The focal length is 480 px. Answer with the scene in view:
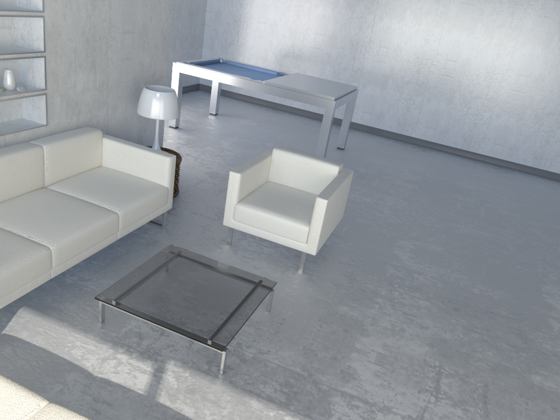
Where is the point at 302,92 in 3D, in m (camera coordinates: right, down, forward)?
(0.25, -1.33, 5.48)

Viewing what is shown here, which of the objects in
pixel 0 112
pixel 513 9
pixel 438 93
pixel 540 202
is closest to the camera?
pixel 0 112

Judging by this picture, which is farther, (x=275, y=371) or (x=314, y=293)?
(x=314, y=293)

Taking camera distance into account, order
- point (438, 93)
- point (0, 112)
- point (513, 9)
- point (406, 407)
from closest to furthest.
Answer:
point (406, 407) → point (0, 112) → point (513, 9) → point (438, 93)

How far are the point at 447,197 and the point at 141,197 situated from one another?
364 centimetres

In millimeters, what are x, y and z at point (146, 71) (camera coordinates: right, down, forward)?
(-1193, -1242, 4343)

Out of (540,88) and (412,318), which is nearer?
(412,318)

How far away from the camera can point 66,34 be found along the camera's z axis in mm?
3372

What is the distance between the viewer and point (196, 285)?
284 cm

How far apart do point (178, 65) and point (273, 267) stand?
3.45 meters

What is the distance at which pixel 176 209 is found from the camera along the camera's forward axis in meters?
4.13

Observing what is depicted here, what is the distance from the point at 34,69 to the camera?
3314 millimetres

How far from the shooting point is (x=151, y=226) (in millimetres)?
3783

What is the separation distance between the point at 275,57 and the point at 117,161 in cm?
484

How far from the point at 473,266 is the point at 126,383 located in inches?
117

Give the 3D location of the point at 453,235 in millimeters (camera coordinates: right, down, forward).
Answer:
(1639, 246, 4593)

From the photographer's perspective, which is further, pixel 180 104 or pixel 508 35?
pixel 508 35

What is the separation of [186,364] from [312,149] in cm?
435

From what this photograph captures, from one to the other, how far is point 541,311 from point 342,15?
210 inches

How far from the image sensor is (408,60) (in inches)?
283

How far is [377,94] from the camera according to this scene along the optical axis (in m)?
7.52

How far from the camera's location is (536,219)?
212 inches

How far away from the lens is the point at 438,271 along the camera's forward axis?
3.89m
